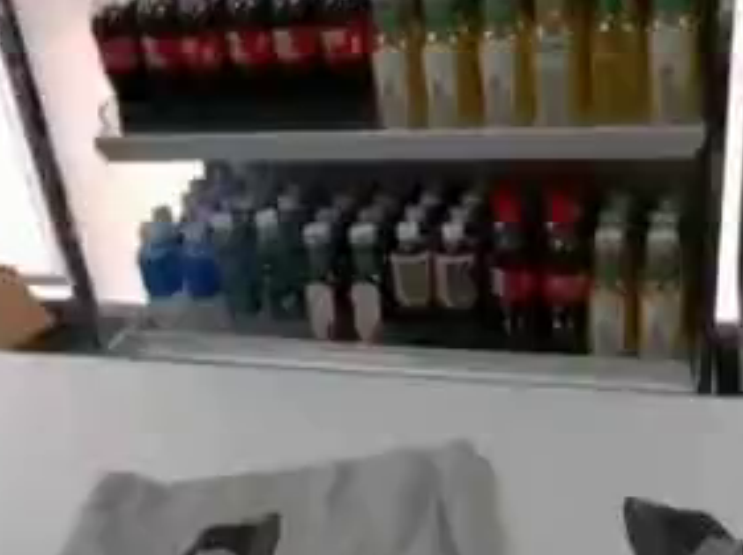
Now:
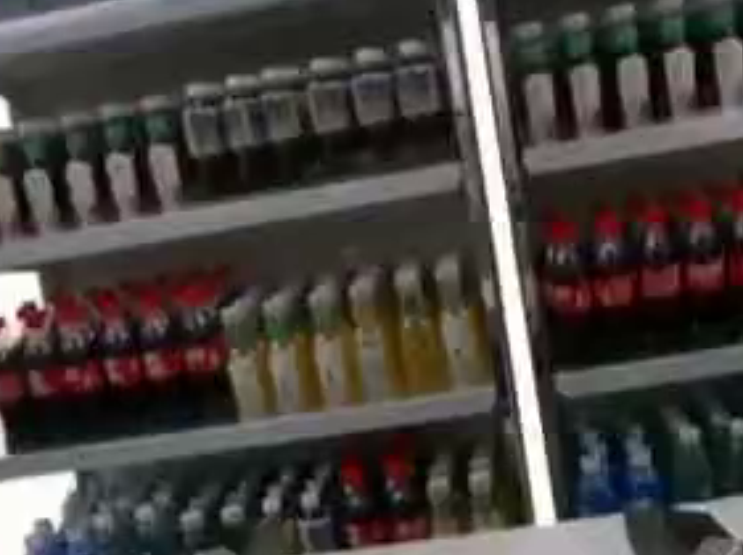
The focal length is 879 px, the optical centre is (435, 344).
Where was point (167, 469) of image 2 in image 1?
[298, 171]
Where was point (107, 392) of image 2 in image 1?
[228, 72]
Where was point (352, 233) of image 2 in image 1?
out of view
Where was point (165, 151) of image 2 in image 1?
out of view
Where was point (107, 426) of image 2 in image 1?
[232, 113]
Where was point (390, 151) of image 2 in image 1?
out of view
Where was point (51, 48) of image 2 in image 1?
out of view
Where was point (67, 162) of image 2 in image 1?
out of view
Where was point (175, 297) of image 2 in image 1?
out of view
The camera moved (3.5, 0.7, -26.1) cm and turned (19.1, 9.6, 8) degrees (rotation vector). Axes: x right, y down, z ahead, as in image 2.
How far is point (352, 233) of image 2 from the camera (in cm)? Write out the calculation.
In image 1: out of view, so can't triangulate
Depth by eye ≈ 172.5 cm
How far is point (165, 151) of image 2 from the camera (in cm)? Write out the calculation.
In image 1: out of view, so can't triangulate
Depth by eye ≈ 142.8 cm
